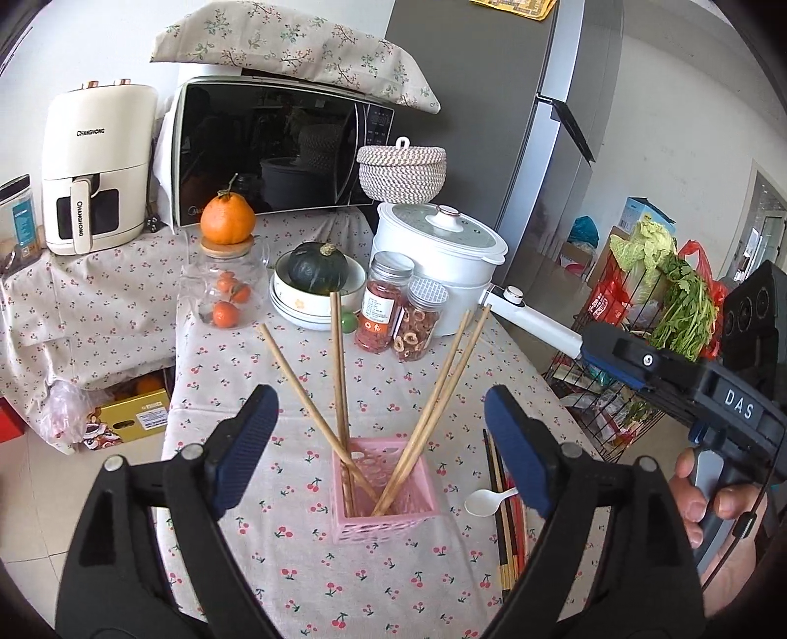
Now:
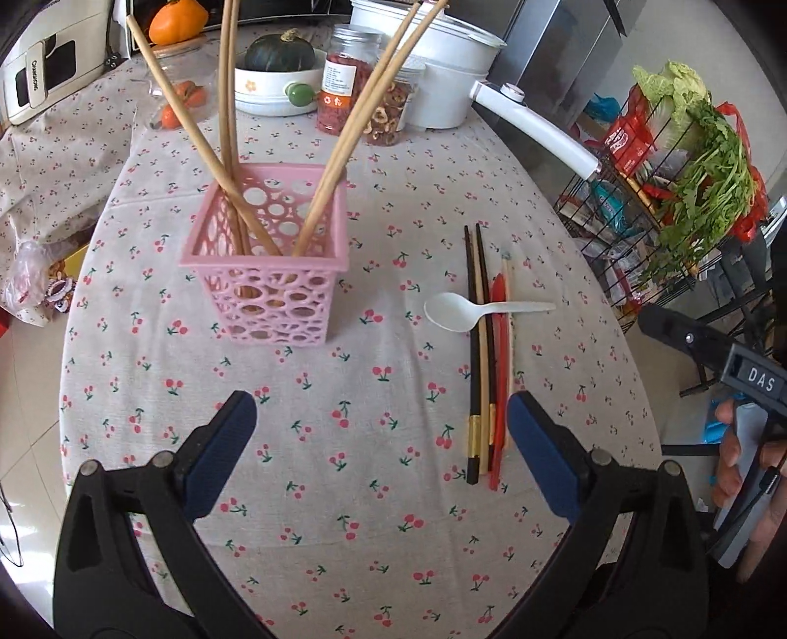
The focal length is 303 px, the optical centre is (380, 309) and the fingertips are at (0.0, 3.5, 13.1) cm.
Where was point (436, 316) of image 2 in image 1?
[472, 509]
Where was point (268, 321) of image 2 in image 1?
[371, 534]
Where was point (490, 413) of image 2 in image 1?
[513, 561]
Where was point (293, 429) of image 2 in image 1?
[386, 593]
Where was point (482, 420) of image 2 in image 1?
[509, 566]
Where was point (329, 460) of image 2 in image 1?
[412, 608]
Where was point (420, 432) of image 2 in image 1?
[469, 581]
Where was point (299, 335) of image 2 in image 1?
[386, 537]
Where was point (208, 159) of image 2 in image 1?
[327, 435]
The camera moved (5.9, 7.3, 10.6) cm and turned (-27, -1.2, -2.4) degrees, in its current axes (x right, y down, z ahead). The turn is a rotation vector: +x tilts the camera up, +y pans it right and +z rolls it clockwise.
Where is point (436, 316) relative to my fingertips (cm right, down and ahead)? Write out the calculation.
In image 1: (472, 509)
Lens distortion: too large to triangulate
Depth ~ 24.3 cm
Right of the camera = (x - centre x) * depth / focal length = (436 - 380) * 24.3 / 303 = 4.5 cm
Down from the camera = (y - centre y) * depth / focal length = (316 - 309) * 24.3 / 303 = 0.6 cm
From the fingertips = (right, down, depth) - fingertips = (4.5, 0.6, 24.3) - (0.0, 3.5, 13.1) = (4.5, -2.9, 11.2) cm
Would the fingertips close on that exact spot? no
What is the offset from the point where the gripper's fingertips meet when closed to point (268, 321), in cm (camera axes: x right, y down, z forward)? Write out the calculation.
In image 1: (371, 534)
Lens distortion: noticeable, but triangulation still works here
Without the rotation = (371, 534) rotated by (27, 1.2, 2.4) degrees = (374, 360)
Disparity in x = 374 - 268 = 106 px
Pixels from centre = 374 - 380 = -6 px
Depth = (focal length * move right - pixels from centre * move ahead) / disparity = (303 * 5.9 - (-6) * 10.6) / 106 = (1787.7 - (-63.6)) / 106 = 1851.3 / 106 = 17.5 cm
Right of the camera ~ -6.7 cm
Down from the camera ~ 0.8 cm
From the fingertips = (right, down, depth) - fingertips = (-6.7, 0.8, 17.5) - (0.0, 3.5, 13.1) = (-6.7, -2.7, 4.4) cm
Would the fingertips close on that exact spot? no
